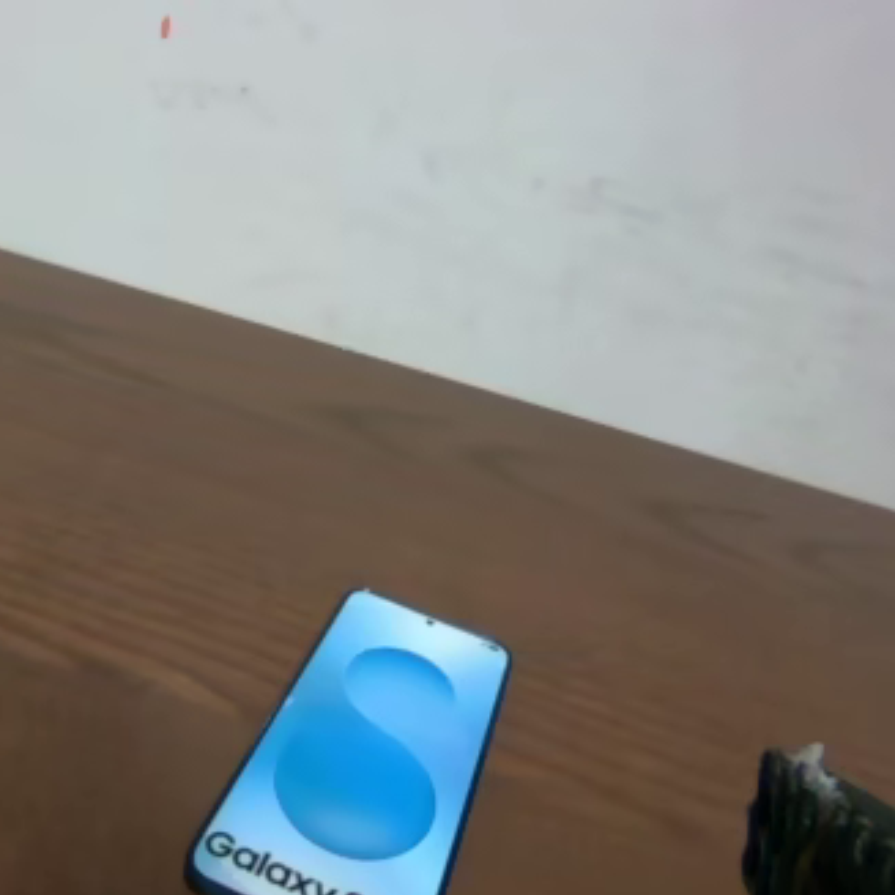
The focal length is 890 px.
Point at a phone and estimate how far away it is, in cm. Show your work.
Location: (332, 833)
Endpoints: (265, 729), (463, 823)
Size in the image = √((463 - 265)² + (823 - 729)²) = 219 px
True size ≈ 7.3 cm
Depth = focal length × true size / size in the image = 890 × 7.3 / 219 = 29.7 cm
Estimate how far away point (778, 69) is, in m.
0.502
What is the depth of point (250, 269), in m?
0.597
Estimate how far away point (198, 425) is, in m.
0.482
